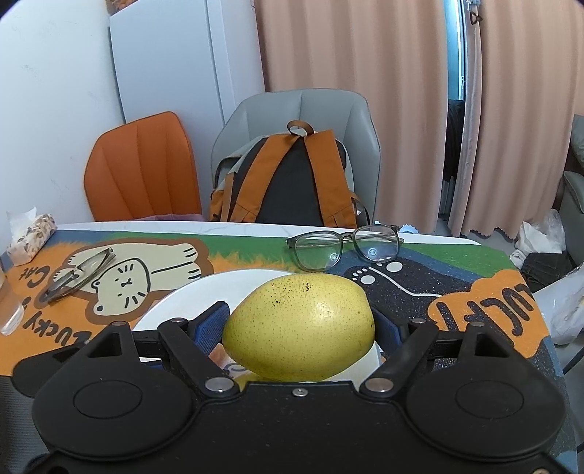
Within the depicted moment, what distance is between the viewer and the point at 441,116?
1.085m

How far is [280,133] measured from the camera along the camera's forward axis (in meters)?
0.663

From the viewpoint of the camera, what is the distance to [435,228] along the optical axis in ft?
4.847

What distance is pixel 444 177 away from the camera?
1.350 meters

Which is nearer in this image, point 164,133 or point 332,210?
point 332,210

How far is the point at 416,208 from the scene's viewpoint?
140.8cm

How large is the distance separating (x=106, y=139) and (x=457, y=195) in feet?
5.711

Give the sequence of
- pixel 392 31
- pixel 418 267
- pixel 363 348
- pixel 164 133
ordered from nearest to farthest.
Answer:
1. pixel 363 348
2. pixel 418 267
3. pixel 164 133
4. pixel 392 31

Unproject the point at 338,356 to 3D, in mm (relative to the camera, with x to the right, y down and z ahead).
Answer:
(16, 47, 103)

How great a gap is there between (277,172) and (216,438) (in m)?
0.596

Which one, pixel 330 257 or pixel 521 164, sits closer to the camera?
pixel 330 257

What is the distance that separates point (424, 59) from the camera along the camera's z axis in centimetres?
97.1

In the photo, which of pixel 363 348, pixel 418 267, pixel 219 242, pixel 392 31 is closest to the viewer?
pixel 363 348

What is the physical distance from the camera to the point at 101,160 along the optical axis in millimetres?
807

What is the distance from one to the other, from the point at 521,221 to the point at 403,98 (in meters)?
1.065

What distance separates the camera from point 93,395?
0.040 meters

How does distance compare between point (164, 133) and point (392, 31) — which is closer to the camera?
point (164, 133)

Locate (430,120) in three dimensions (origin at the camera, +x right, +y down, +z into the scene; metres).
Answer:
(0.639, -0.591, 1.127)

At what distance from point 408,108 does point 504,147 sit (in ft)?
1.901

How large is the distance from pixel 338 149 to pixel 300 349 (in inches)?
21.88

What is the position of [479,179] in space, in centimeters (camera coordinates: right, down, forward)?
(98.1, -33.3, 122.6)

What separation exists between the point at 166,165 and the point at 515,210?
1.840 m

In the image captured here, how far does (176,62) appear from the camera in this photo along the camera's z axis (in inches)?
30.09
